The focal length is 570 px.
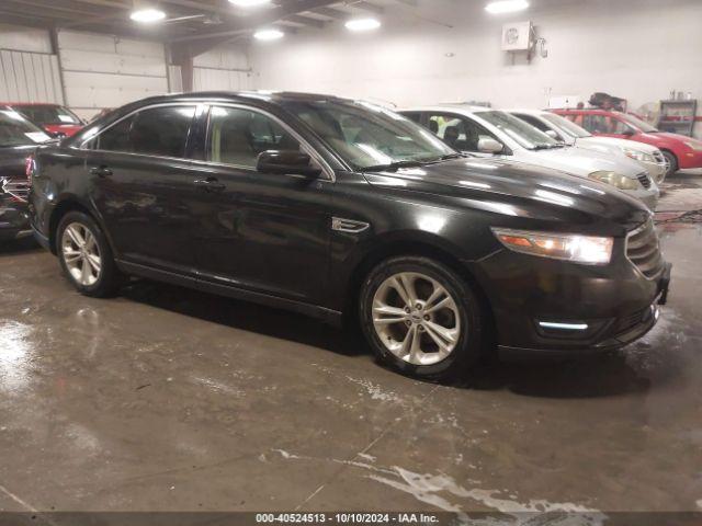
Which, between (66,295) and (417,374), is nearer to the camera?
(417,374)

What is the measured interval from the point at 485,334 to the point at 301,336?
50.4 inches

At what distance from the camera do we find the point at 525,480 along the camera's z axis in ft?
7.24

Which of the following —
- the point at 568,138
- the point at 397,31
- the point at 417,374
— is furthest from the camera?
the point at 397,31

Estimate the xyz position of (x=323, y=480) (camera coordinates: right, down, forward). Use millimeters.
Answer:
(-109, 850, 2215)

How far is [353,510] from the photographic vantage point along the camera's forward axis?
2053mm

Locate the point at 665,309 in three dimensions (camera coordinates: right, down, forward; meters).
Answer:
(2.25, 0.33, 4.06)

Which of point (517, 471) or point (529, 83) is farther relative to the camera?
point (529, 83)

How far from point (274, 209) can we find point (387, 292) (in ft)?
2.65

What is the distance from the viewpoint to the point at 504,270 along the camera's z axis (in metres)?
2.66

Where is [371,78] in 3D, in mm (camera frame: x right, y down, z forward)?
(720, -6554, 20109)

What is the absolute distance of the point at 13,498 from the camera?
2121mm

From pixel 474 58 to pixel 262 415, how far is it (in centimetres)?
1732

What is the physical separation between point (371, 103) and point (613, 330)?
7.80 ft

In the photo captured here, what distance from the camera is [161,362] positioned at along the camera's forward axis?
3.27 metres

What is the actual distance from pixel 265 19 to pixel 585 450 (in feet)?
51.4

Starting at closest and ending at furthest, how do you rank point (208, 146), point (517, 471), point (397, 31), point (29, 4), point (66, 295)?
1. point (517, 471)
2. point (208, 146)
3. point (66, 295)
4. point (29, 4)
5. point (397, 31)

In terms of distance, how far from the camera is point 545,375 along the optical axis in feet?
10.1

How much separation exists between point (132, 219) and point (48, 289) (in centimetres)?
125

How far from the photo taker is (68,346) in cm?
348

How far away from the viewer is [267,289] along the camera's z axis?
3.38 m

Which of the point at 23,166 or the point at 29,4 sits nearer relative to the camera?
the point at 23,166

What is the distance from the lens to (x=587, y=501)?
209cm
